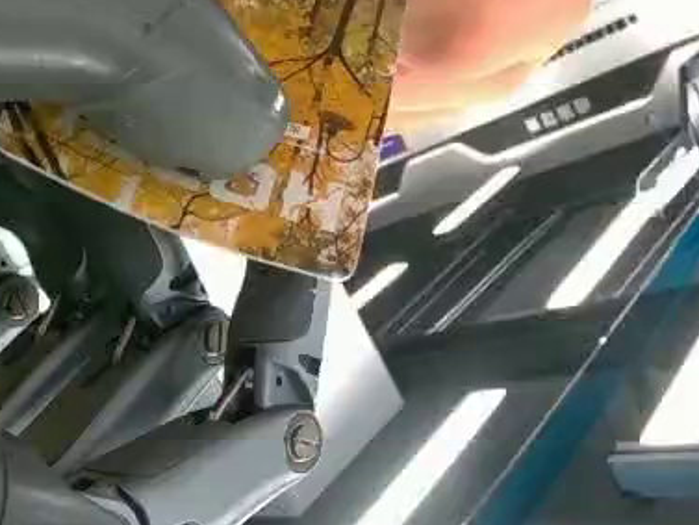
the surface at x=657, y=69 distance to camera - 727.6 cm
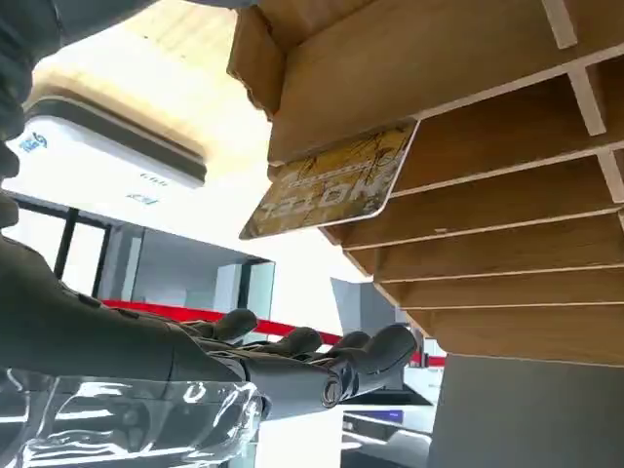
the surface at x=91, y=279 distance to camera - 312.8 cm
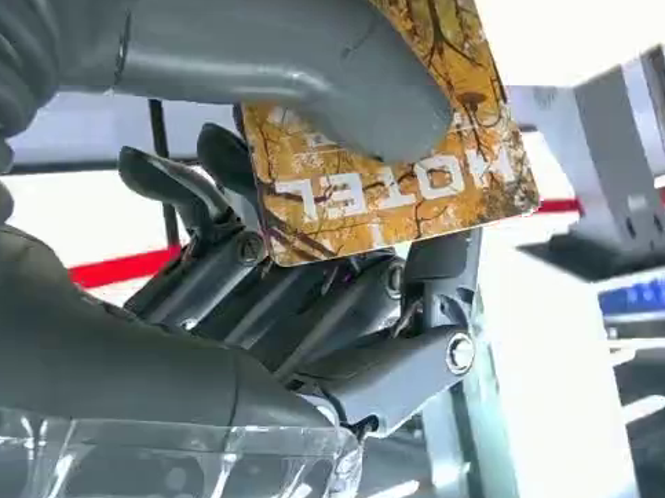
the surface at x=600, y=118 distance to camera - 144.0 cm
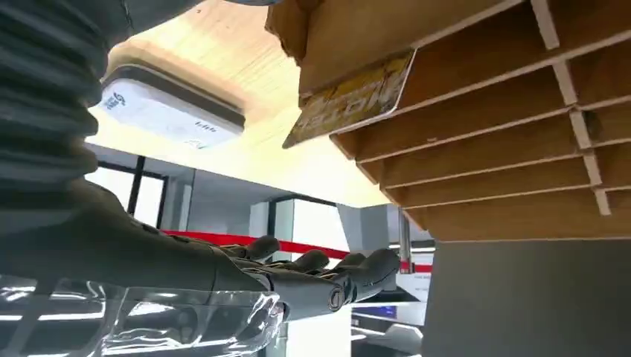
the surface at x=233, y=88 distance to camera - 31.1 cm
